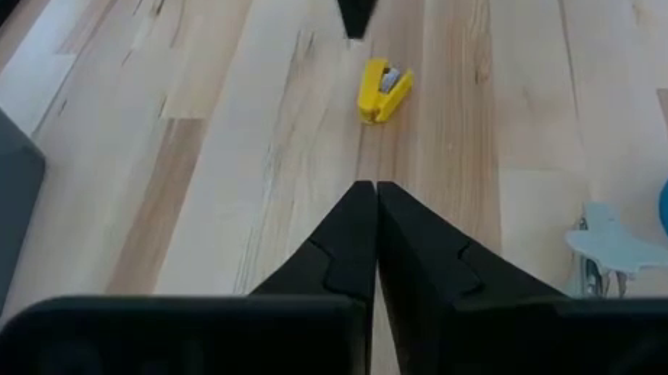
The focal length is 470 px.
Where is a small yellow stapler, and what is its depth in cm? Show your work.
Location: (386, 83)
Endpoints: (368, 122), (392, 68)
Size in pixels = sqrt((392 - 368)^2 + (122 - 68)^2) = 59 px
Physical size ≈ 3.6 cm
Depth = focal length * physical size / size in pixels = 470 * 3.6 / 59 = 28.7 cm
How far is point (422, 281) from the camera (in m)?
0.069
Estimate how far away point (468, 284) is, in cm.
6.1
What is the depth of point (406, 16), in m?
0.329
